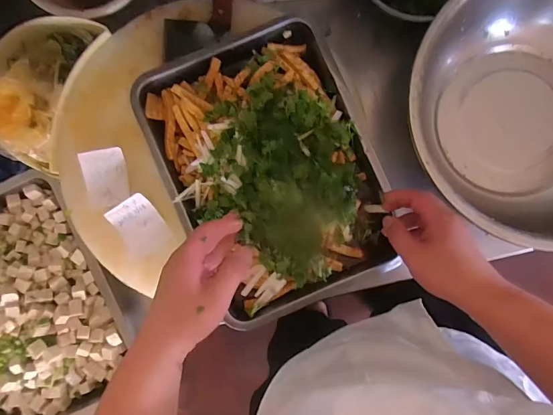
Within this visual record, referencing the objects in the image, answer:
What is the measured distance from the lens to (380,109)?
0.673 m

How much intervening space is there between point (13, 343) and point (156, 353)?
40.3 cm

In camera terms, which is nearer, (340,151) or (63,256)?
(340,151)

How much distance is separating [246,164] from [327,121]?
0.128 metres

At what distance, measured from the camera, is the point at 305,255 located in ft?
1.637

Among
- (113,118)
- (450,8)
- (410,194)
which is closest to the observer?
(410,194)

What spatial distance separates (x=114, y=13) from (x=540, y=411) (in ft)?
2.234

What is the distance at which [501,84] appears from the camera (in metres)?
0.640

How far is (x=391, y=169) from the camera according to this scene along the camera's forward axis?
0.685 m

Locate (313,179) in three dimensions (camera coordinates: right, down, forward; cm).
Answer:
(4.8, -3.6, 48.6)

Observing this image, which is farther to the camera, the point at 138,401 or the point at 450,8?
the point at 450,8

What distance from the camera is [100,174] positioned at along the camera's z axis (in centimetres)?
57.5

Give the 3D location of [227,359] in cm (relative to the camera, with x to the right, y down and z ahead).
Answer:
(-20.1, 62.2, 154.9)

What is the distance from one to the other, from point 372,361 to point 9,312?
53.6 centimetres

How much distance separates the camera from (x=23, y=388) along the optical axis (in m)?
0.618

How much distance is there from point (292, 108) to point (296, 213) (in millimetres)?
137

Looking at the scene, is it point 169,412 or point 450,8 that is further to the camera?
point 450,8

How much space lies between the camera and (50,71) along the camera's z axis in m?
0.567

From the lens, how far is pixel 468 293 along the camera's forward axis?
38.1 centimetres

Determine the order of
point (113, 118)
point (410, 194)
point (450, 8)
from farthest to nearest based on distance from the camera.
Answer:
1. point (113, 118)
2. point (450, 8)
3. point (410, 194)

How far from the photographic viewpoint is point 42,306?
0.600 m

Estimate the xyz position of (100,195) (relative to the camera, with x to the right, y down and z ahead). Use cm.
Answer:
(-26.7, -1.9, 57.6)

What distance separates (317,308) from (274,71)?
2.987 ft
